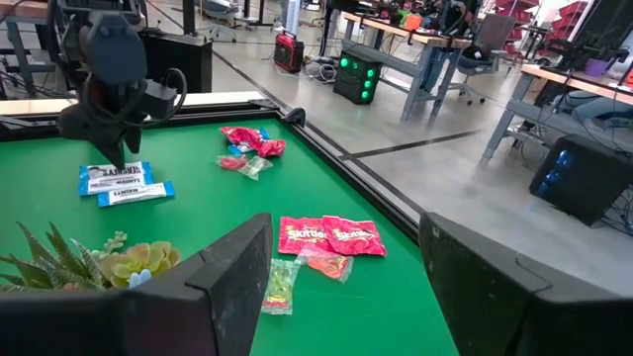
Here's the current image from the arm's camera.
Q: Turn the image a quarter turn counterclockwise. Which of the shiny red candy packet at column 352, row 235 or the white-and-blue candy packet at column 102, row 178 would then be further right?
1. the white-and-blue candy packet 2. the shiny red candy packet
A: 2
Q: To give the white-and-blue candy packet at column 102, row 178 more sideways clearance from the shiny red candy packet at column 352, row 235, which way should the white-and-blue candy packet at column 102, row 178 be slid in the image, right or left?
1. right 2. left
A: 2
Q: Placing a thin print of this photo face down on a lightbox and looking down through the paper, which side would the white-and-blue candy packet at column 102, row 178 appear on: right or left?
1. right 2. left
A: 1
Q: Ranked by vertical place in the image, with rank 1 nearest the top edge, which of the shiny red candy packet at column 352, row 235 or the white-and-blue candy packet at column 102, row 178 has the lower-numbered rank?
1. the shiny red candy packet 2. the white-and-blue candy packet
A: 2
